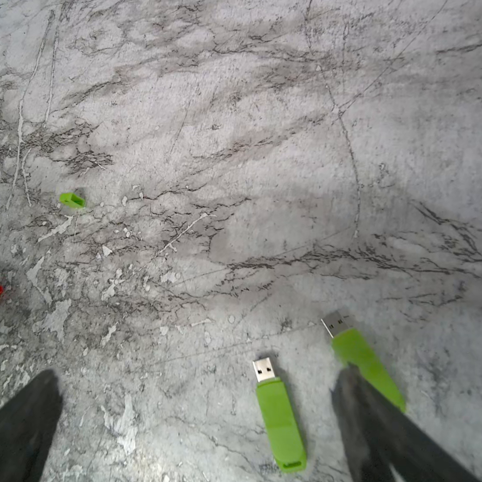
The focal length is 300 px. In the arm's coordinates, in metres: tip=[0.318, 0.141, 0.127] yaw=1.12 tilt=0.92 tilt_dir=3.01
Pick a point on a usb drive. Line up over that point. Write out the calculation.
Usb drive: pixel (272, 395)
Where the gripper would land: (266, 371)
Offset right in the picture ≈ 0.003 m
Offset up in the picture ≈ -0.012 m
Picture right, in the arm's axes = (cos(yaw), sin(yaw)) = (cos(1.12), sin(1.12)) = (0.436, 0.900)
Picture up, in the arm's axes = (-sin(yaw), cos(yaw)) = (-0.900, 0.436)
Move = offset right × picture right + offset up × picture up = 0.003 × (0.436, 0.900) + (-0.012) × (-0.900, 0.436) = (0.012, -0.003) m
Target = tip + move = (0.318, 0.141) + (0.012, -0.003) = (0.330, 0.138) m
Length of the move = √(0.012² + (-0.003)²) = 0.012 m
Lined up before moving (within 0.02 m)? 0.012 < 0.02, so yes
